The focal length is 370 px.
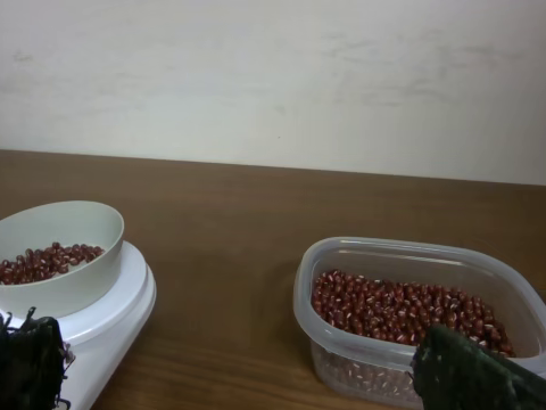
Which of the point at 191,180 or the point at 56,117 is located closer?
the point at 191,180

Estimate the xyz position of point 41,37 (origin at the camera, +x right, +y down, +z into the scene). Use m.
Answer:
(-0.384, -0.279, 0.580)

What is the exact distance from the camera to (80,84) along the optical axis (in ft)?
2.00

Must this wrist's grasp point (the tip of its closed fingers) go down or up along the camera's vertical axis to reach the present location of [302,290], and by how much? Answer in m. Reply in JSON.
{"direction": "down", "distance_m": 0.025}

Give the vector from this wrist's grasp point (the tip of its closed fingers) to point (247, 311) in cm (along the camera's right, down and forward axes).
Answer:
(-1.7, 6.3, 24.5)

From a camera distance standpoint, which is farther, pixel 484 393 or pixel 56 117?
pixel 56 117

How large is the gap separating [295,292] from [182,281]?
0.508 feet

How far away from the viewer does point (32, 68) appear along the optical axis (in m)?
0.61

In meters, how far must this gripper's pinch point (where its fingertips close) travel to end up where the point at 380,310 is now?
0.21

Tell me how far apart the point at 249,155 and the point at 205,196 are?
0.434ft

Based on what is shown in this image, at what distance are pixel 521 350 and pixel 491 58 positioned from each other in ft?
1.36

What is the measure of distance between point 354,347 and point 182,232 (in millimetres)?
283

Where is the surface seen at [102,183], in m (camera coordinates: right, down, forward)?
(-0.268, -0.033, 0.562)

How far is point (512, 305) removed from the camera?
273mm

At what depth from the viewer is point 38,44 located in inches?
23.08

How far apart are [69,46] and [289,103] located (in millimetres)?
374

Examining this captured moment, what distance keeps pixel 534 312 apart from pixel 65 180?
1.994 feet

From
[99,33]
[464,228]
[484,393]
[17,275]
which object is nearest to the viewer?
[484,393]

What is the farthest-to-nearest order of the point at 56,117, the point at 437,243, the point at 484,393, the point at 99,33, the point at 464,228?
the point at 56,117, the point at 99,33, the point at 464,228, the point at 437,243, the point at 484,393

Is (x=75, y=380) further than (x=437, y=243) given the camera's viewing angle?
No

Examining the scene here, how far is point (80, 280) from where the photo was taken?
256 mm

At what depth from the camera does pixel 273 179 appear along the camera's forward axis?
1.927 ft

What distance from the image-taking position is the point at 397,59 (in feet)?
1.74

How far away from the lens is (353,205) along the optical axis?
0.52 metres

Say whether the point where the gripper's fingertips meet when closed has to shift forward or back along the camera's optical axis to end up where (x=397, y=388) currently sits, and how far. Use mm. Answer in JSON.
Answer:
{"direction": "forward", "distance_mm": 151}

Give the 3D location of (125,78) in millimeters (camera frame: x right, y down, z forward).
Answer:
(-245, -211, 594)

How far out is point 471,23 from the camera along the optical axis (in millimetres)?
500
